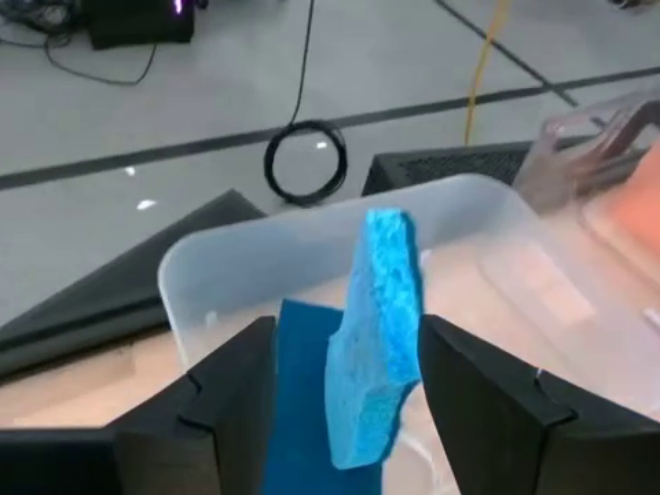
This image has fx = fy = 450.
How much is the distance from the spot at (454, 87) to the spot at (556, 173), in feet? Answer in JSON.
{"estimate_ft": 6.9}
Which one is closer up, the spot at (454, 87) or the spot at (65, 123)? Answer in JSON.
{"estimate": "spot at (65, 123)"}
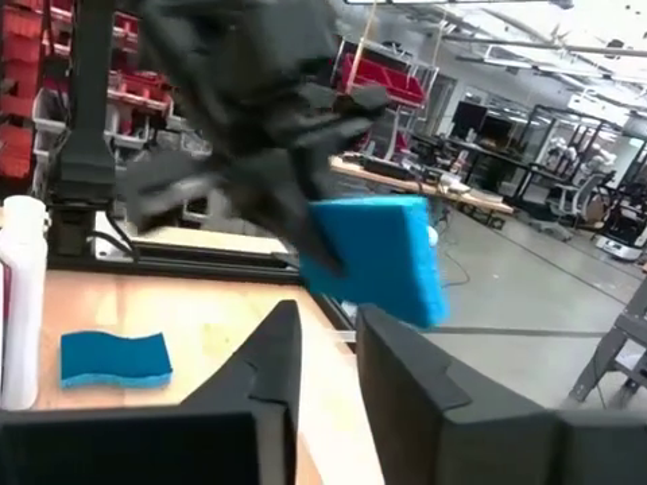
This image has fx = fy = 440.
How much is the distance from the spot at (619, 402) to the spot at (476, 365), in feet? Answer in JSON.
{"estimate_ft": 2.7}
Which one is closer up, the spot at (460, 74) or the spot at (619, 402)? Answer in JSON.
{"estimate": "spot at (619, 402)"}
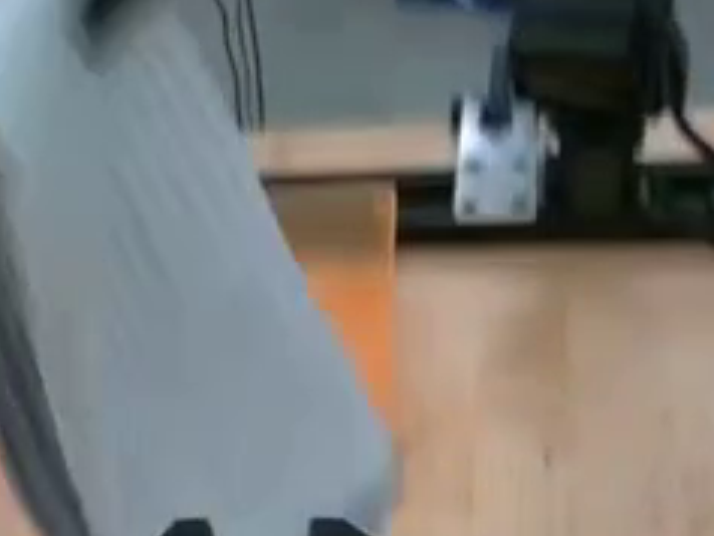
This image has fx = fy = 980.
How much is the distance from the spot at (598, 46) to the spot at (79, 468), in feet? Answer in JSON.
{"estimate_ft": 1.5}
Which one is closer up, the spot at (79, 468) or the spot at (573, 22)? Answer in JSON.
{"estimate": "spot at (79, 468)"}
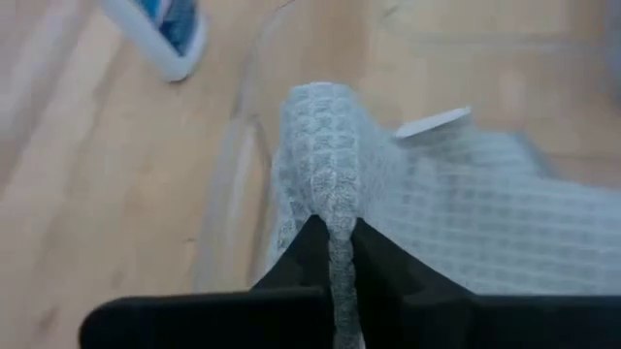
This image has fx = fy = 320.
How much is the distance from the spot at (53, 51) to the spot at (349, 170), in feet? Answer in JSON.
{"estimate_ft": 1.0}
Which one is closer up, the spot at (270, 186) or the spot at (53, 51)? Answer in JSON.
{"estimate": "spot at (270, 186)"}
